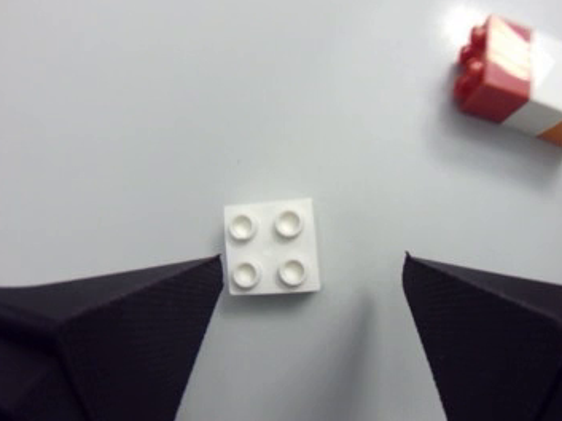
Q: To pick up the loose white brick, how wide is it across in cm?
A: 3.1
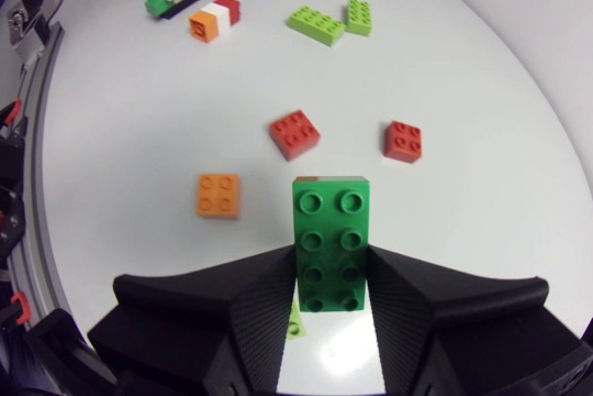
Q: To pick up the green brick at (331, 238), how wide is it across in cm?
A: 3.0
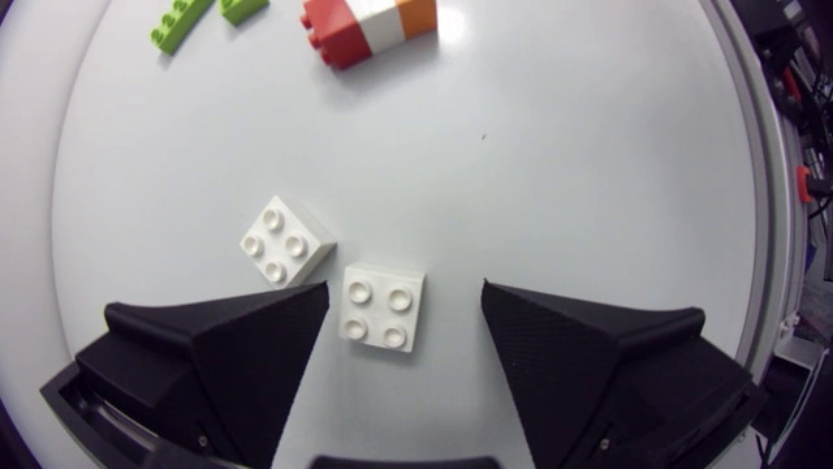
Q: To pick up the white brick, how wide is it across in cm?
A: 3.0
